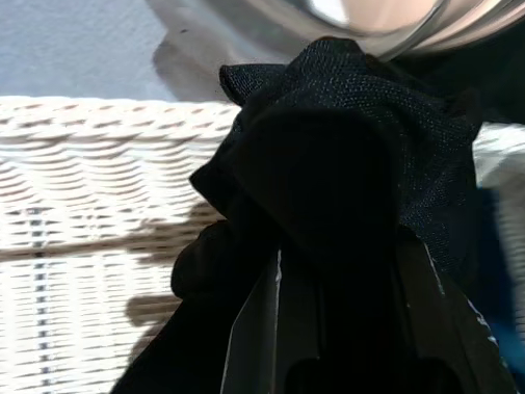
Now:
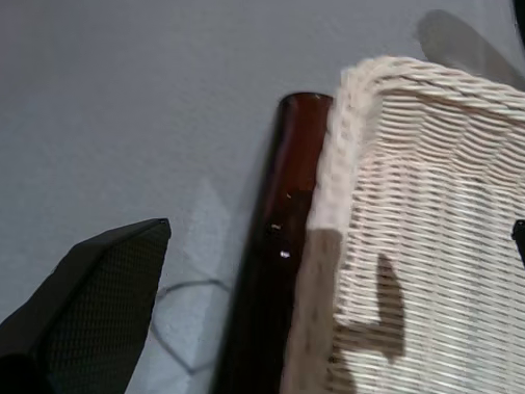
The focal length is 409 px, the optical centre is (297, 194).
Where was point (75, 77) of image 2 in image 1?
out of view
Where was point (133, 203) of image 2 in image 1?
out of view
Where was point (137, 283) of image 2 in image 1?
on the gripper
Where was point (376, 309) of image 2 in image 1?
out of view
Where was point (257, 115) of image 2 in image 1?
out of view
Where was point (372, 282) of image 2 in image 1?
out of view
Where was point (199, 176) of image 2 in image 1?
out of view
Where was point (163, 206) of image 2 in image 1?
out of view
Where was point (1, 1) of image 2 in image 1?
out of view
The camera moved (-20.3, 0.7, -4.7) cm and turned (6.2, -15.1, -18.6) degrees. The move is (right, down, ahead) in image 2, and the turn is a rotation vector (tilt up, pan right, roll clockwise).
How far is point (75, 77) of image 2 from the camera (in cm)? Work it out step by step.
In image 1: out of view, so can't triangulate
Depth ≈ 66.2 cm
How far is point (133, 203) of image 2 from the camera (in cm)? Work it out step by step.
In image 1: out of view, so can't triangulate
Depth ≈ 59.8 cm
